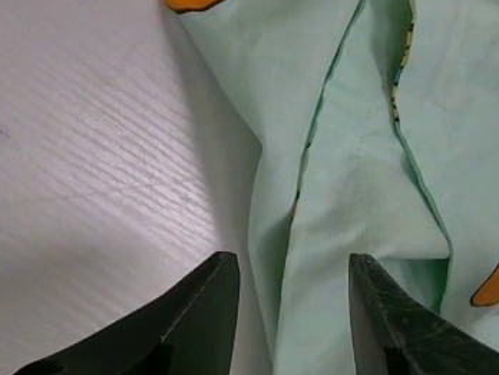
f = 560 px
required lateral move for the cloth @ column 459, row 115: Right
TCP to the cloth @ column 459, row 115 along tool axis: 10.8 centimeters
